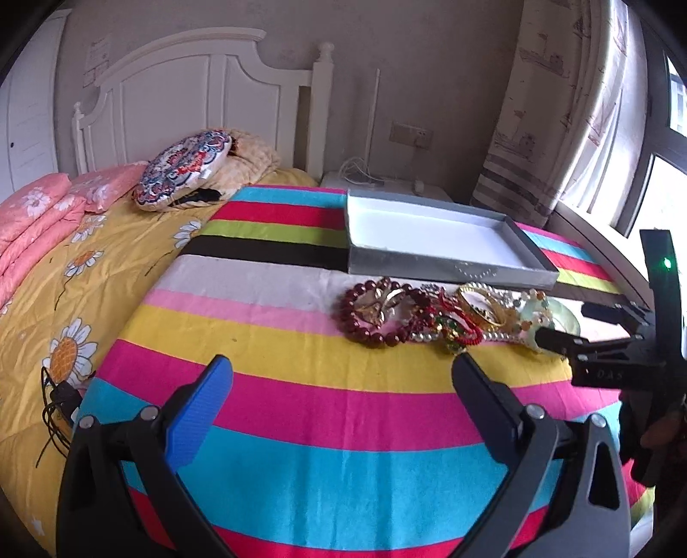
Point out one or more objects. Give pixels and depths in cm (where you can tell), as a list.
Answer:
- round patterned cushion [185, 167]: 60.5 cm
- tray [447, 266]: 26.9 cm
- red bead bracelet [364, 330]
- white headboard [193, 86]: 73.6 cm
- jade bangle [536, 313]

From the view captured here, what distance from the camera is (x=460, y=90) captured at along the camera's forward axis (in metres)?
0.775

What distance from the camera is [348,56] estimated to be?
72.4 centimetres

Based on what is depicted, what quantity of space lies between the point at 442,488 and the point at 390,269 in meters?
0.206

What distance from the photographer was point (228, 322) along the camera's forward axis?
8.37 inches

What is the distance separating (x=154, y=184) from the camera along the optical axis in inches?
23.78

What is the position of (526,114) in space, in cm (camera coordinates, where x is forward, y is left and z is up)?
(57.1, -60.0, 55.0)

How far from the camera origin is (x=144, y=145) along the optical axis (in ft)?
2.874

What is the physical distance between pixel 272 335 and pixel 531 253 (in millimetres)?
376

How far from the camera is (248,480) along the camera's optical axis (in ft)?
0.392

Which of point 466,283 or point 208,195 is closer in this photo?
point 466,283

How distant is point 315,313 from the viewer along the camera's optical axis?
0.231m

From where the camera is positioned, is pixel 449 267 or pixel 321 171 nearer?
pixel 449 267

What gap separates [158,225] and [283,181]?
1.460ft

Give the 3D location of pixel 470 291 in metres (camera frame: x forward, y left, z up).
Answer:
(0.261, -0.138, -0.009)

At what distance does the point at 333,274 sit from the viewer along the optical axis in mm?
275

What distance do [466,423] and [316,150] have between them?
1.030 meters

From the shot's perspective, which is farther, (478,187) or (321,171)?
(321,171)
